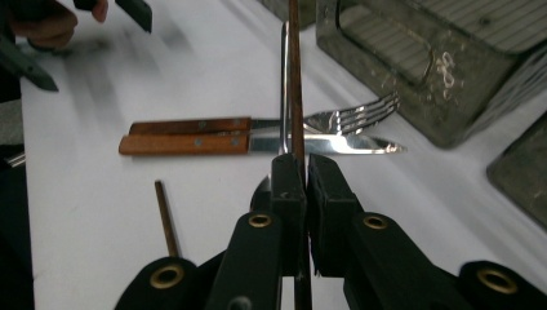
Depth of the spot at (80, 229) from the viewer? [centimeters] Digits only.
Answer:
19.0
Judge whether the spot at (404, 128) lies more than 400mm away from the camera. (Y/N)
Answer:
N.
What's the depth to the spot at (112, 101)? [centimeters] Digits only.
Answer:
25.7
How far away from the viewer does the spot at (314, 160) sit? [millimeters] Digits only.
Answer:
95
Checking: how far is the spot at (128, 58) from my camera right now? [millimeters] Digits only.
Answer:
290
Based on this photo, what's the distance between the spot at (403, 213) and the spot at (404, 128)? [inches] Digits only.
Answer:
2.5
